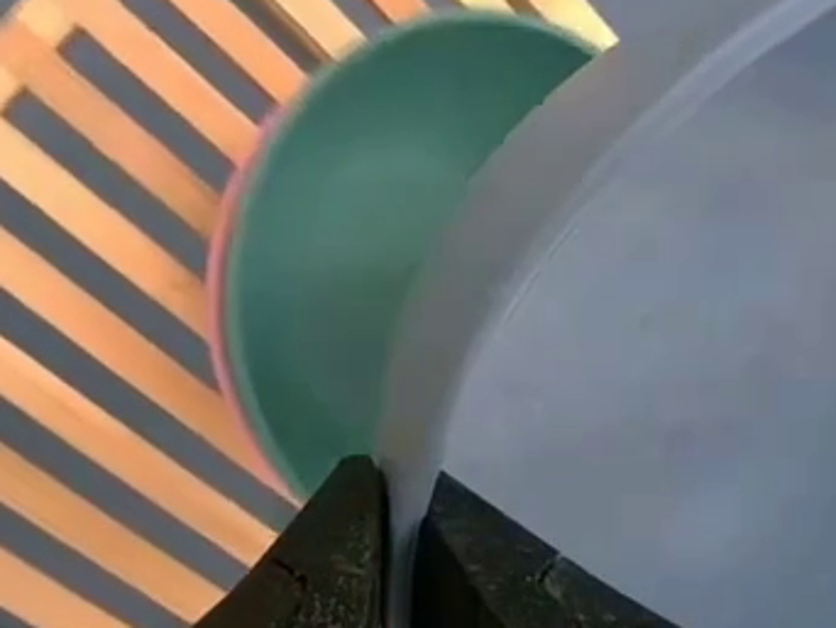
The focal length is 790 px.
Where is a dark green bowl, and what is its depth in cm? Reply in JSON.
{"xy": [345, 338], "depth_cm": 22.3}
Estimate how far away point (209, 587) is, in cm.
27.6
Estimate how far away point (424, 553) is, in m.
0.09
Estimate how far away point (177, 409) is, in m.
0.27
